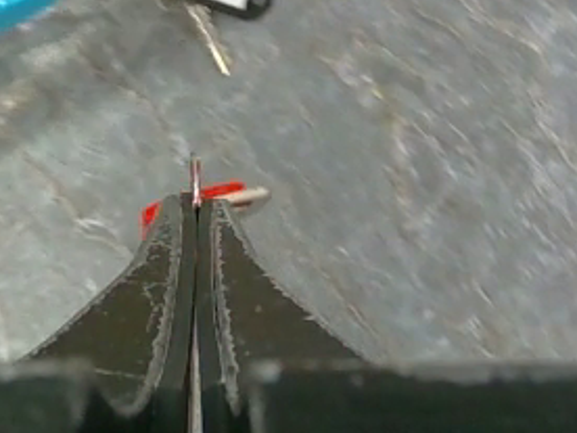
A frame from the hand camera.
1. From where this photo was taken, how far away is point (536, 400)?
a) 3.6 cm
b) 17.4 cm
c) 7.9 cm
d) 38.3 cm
a)
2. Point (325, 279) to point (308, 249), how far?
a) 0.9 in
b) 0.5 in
b)
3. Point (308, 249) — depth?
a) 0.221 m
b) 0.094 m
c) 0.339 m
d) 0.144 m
c)
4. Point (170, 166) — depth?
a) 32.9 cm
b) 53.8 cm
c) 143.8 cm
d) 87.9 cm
a)
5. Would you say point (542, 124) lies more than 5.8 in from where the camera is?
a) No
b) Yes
b)
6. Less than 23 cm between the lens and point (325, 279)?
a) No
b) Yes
a)
